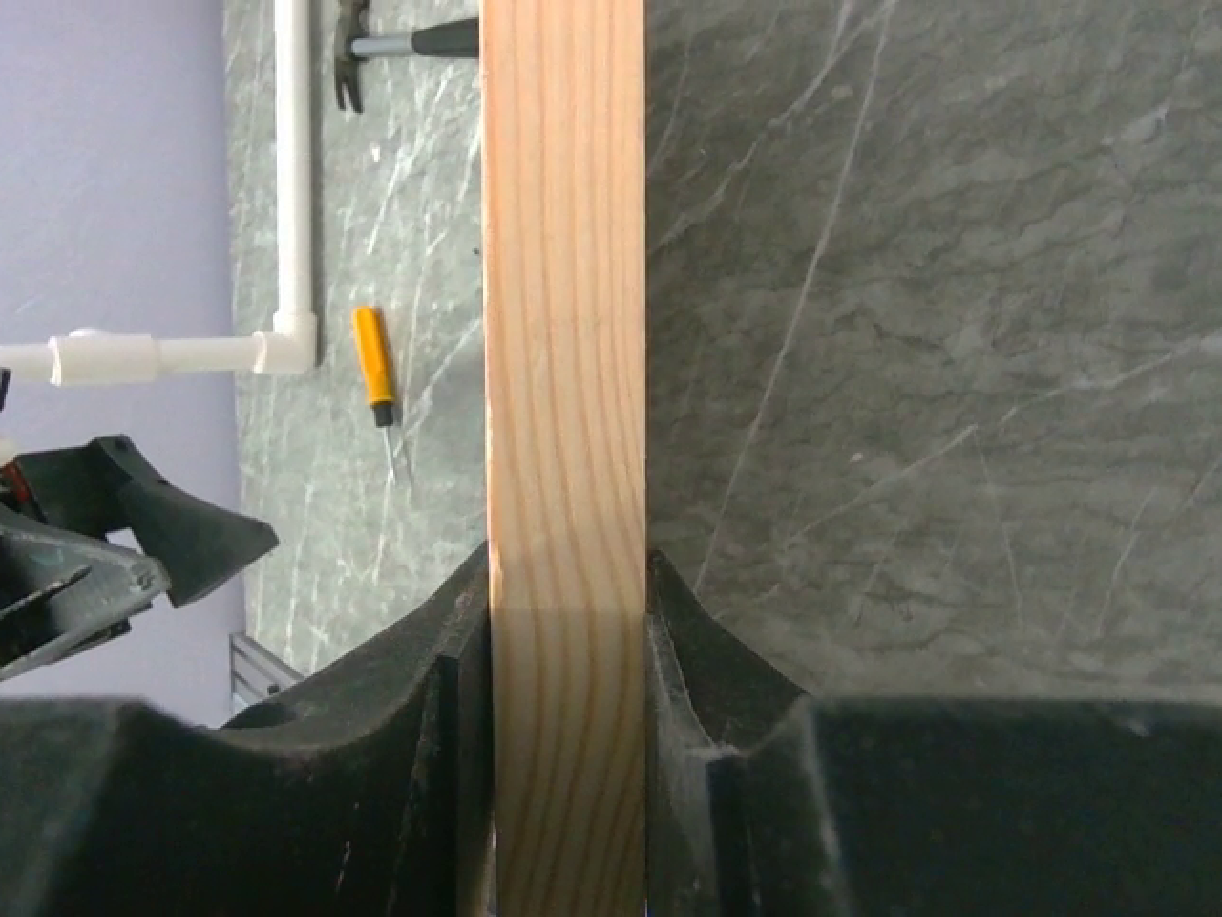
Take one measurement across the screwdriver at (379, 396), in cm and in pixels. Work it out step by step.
True size ≈ 12.3 cm
Opposite edges: (365, 309), (394, 480)
Size in the image = √((394 − 365)² + (480 − 309)²) = 173 px
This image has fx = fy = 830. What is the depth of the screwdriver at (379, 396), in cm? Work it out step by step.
Depth = focal length × true size / size in the image = 830 × 12.3 / 173 = 59.0 cm
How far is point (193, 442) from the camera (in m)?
0.839
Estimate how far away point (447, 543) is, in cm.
54.4
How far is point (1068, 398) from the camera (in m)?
0.256
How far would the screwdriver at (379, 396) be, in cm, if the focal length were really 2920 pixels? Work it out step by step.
Depth = focal length × true size / size in the image = 2920 × 12.3 / 173 = 207.6 cm
